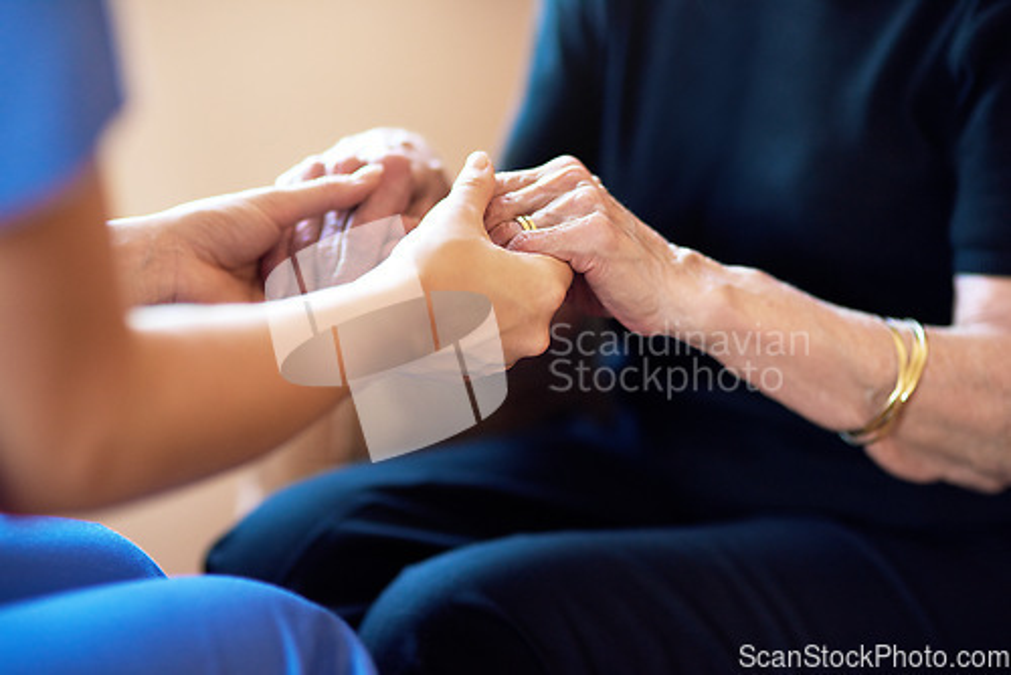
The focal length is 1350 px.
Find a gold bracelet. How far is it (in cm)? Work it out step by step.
Location: (902, 382)
Opposite edges: (868, 443), (921, 324)
Size in the image = sqrt((921 - 868)^2 + (443 - 324)^2) = 130 px
Real size: about 6.3 cm
Distance from the camera = focal length * real size / size in the image = 1350 * 6.3 / 130 = 65.4 cm
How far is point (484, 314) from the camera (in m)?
0.554
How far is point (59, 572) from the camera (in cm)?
53.9
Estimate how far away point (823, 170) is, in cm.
69.4
